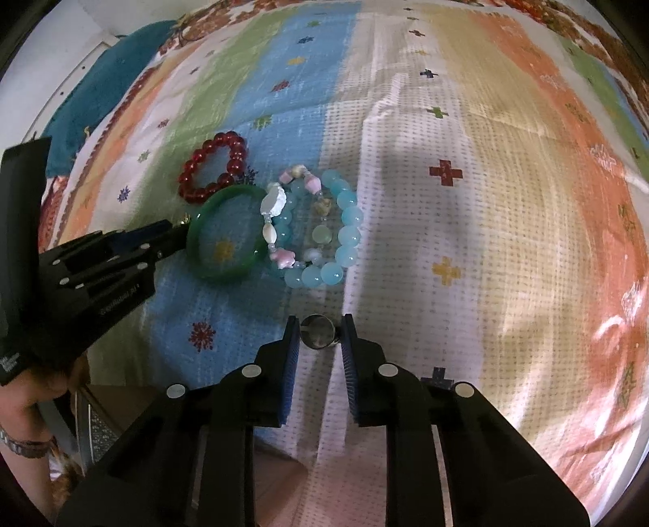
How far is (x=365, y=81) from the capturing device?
0.169 metres

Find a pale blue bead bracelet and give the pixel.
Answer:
(349, 235)

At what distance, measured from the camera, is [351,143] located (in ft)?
0.498

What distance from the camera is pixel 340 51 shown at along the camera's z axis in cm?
19.5

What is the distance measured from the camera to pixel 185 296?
15.7 centimetres

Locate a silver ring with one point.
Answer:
(319,333)

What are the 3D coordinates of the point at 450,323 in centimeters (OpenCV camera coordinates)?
(6.2, 2.9, 10.9)

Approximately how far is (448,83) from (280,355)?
0.754 ft

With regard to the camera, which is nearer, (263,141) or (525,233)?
(525,233)

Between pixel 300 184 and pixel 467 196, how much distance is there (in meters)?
0.101

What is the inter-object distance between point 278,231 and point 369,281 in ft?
0.190

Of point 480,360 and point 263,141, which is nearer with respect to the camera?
point 480,360

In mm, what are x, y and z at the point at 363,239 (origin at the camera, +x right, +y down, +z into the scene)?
(21, -14, 132)

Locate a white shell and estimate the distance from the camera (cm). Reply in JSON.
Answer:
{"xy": [273, 204], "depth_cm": 13.6}

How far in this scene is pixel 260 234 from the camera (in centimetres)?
15.6

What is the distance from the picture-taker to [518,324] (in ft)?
0.328

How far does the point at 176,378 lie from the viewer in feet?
0.462

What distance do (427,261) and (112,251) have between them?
0.209m

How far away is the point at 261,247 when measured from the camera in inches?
5.90
